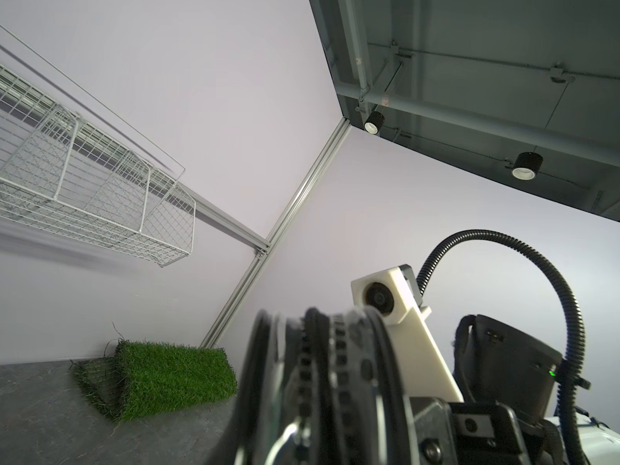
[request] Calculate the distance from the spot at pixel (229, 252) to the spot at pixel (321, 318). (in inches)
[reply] The distance of the spot at pixel (229, 252) from the spot at pixel (321, 318) is about 30.3 in.
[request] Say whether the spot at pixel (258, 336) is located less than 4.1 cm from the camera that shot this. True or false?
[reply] false
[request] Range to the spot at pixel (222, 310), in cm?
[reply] The spot at pixel (222, 310) lies at roughly 89.3 cm from the camera.
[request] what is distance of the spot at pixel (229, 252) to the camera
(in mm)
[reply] The camera is separated from the spot at pixel (229, 252) by 809 mm.
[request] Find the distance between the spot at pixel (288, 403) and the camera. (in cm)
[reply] The spot at pixel (288, 403) is at a depth of 6.2 cm.
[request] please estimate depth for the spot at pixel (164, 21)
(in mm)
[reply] The camera sees the spot at pixel (164, 21) at a depth of 432 mm.
